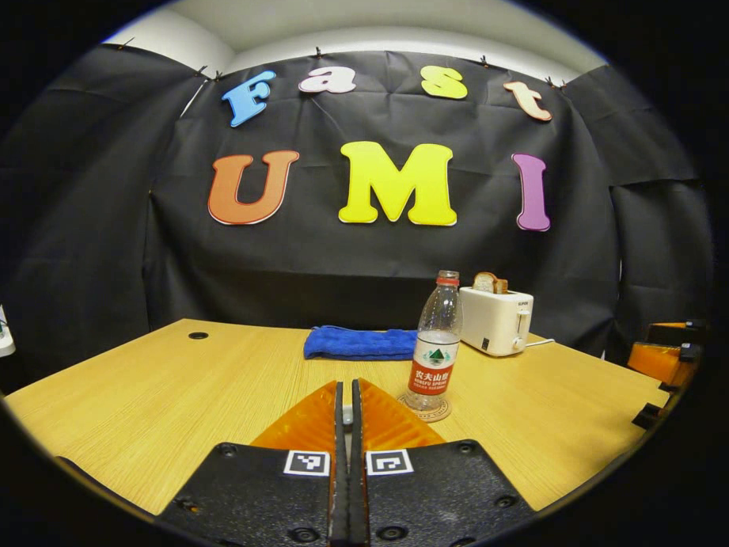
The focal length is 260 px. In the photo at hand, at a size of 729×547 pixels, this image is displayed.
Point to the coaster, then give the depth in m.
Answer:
(426,408), 0.300 m

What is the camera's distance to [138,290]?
0.59 m

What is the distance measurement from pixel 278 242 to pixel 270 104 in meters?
0.64

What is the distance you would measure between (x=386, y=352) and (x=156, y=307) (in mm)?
774

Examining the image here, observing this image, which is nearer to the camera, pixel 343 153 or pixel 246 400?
pixel 246 400

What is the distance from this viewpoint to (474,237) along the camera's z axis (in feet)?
2.21

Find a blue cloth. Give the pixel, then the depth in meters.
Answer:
(358, 343), 0.541 meters

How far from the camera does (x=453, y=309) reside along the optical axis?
0.29 meters

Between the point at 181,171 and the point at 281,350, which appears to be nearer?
the point at 281,350

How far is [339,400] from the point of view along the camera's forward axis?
117 millimetres

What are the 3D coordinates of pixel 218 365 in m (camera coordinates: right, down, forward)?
(-0.269, 0.193, 0.385)

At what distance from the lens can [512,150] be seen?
26.31 inches

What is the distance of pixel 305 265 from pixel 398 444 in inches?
24.99

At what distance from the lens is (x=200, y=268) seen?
67.0 cm

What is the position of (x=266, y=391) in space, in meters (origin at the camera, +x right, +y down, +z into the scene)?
(-0.149, 0.205, 0.328)

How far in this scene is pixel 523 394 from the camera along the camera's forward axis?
316mm

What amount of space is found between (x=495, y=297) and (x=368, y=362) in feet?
1.03

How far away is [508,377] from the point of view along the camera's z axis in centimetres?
38.5

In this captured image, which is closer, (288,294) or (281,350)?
(281,350)
